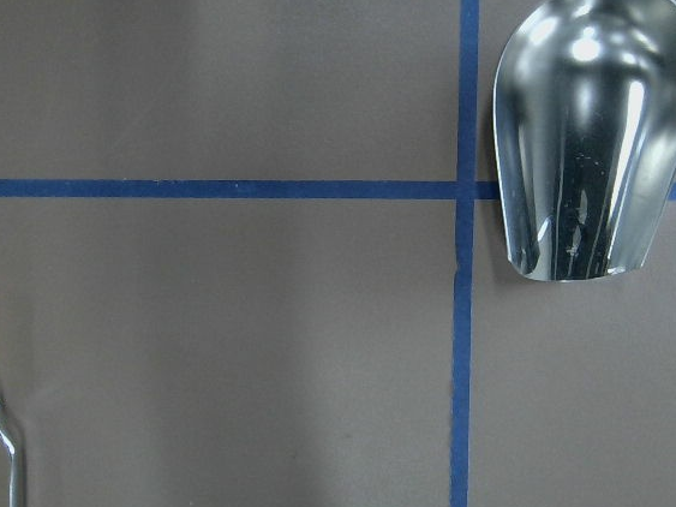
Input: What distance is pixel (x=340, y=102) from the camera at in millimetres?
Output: 302 millimetres
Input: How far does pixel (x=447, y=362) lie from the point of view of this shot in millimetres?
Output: 310 millimetres
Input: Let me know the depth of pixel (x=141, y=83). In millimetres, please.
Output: 303 millimetres
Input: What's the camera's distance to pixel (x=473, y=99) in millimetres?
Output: 300 millimetres
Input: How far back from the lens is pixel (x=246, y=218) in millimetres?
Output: 307 millimetres
